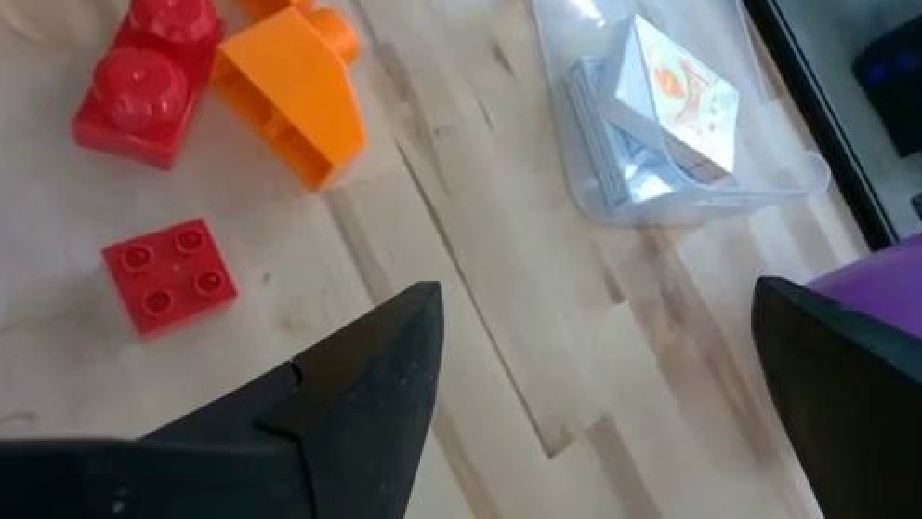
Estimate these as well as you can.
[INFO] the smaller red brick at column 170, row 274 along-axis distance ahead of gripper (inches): 3.4
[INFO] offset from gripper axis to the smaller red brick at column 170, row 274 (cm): left by 14.1; down by 3.6
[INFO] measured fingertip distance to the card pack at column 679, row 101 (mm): 267
